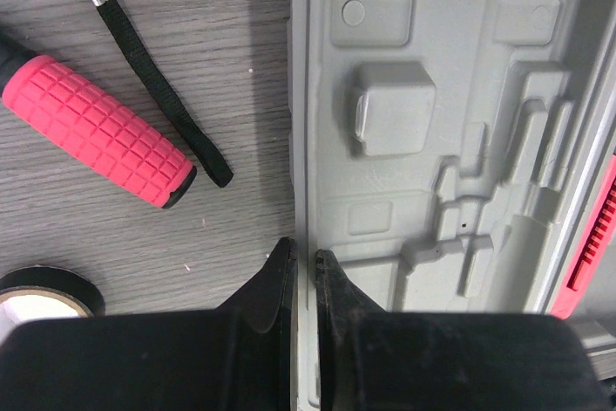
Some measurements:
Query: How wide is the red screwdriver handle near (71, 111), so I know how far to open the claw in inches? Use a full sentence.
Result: Width-wise, the red screwdriver handle near (71, 111) comes in at 0.8 inches.
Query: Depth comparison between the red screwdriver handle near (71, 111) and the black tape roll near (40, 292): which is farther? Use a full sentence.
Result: Between the red screwdriver handle near (71, 111) and the black tape roll near (40, 292), the more distant from the lens is the black tape roll.
